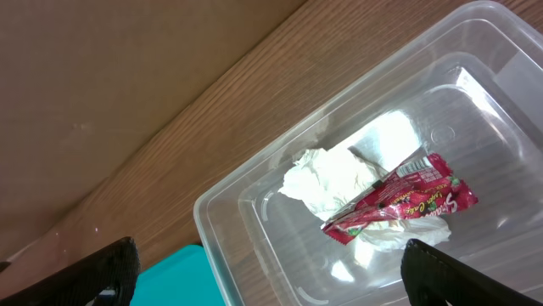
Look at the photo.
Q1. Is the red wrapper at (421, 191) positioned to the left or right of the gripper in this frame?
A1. right

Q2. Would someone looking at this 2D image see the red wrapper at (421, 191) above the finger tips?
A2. yes

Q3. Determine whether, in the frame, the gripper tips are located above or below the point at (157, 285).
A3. above

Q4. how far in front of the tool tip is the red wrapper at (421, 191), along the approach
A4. 5.5 in

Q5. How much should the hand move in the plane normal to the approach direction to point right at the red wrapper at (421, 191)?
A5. right by 5.4 in / down by 2.5 in

